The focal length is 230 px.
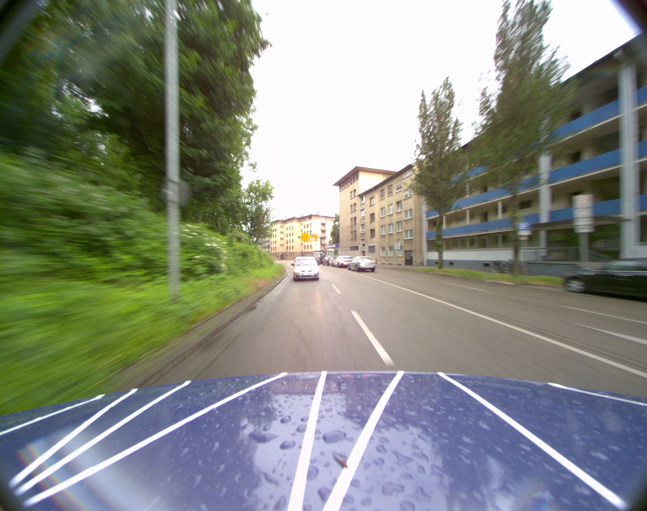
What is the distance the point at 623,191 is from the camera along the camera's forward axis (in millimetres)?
11647

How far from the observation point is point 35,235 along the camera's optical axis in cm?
501

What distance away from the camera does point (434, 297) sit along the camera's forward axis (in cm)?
858

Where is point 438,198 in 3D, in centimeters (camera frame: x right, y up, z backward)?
(897, 466, -1794)

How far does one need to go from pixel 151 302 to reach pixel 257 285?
20.6ft

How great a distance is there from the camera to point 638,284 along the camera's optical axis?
724cm

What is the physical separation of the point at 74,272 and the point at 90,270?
35.4 inches

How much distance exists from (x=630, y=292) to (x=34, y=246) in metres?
16.6

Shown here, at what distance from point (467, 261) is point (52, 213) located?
86.7 feet

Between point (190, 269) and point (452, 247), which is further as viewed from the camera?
point (452, 247)

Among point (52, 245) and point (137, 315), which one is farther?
point (52, 245)

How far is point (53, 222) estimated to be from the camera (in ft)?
17.4

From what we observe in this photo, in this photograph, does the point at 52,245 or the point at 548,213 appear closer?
the point at 52,245

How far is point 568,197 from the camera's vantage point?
15.4m

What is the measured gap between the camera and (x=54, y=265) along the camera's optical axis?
17.2 feet

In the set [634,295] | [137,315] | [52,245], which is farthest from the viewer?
[634,295]

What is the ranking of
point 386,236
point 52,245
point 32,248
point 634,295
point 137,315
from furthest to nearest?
point 386,236 > point 634,295 > point 52,245 > point 32,248 > point 137,315

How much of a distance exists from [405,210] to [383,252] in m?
8.39

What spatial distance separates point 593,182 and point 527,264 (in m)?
6.08

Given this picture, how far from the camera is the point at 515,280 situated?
12121 millimetres

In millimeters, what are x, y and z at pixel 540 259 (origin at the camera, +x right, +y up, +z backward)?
(14987, -117, -15809)

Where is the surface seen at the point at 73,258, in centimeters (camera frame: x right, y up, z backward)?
(-637, -1, -576)

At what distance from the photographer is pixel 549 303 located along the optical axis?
7522 millimetres
